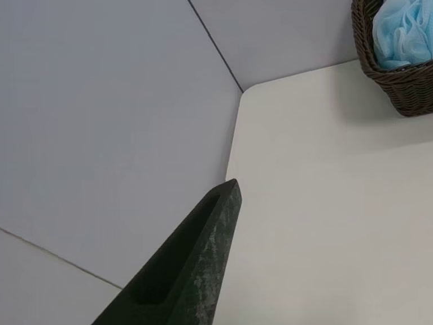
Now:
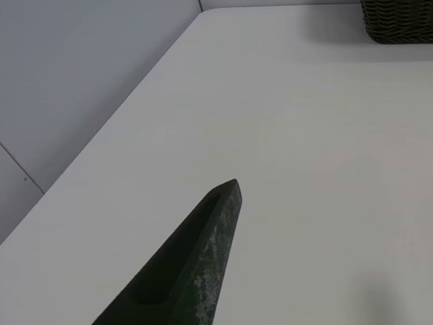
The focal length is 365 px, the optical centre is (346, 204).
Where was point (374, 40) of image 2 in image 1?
[401, 114]
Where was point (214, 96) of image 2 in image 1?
[282, 211]
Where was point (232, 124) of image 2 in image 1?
[304, 243]
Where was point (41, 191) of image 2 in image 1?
hidden
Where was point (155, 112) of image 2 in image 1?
[243, 235]
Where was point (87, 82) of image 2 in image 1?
hidden
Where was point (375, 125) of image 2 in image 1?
[415, 230]
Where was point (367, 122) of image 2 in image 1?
[408, 228]
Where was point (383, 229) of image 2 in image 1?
out of view
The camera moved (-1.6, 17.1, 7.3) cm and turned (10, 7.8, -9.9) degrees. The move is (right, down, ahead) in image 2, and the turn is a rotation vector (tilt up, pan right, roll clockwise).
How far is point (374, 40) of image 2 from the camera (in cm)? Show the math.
Same point in image 1: (401, 114)
Lens distortion: small
Corrected for the turn = (401, 114) rotated by (-10, -7.8, 9.9) degrees = (359, 186)
Parallax in y = 186 - 40 = 146 px
Pixels from centre = 186 - 204 = -18 px
Depth = (focal length * move down - pixels from centre * move ahead) / parallax = (365 * 17.1 - (-18) * 7.3) / 146 = (6241.5 - (-131.4)) / 146 = 6372.9 / 146 = 43.6 cm
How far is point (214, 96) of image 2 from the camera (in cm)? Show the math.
Same point in image 1: (282, 211)
Lens distortion: small
Corrected for the turn = (282, 211) rotated by (-10, -7.8, 9.9) degrees = (222, 260)
Parallax in y = 260 - 96 = 164 px
Pixels from centre = 260 - 204 = 56 px
Depth = (focal length * move down - pixels from centre * move ahead) / parallax = (365 * 17.1 - 56 * 7.3) / 164 = (6241.5 - 408.8) / 164 = 5832.7 / 164 = 35.6 cm
